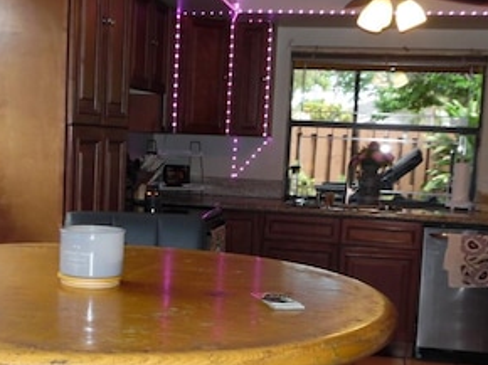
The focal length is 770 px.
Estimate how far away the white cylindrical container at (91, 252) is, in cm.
146.9
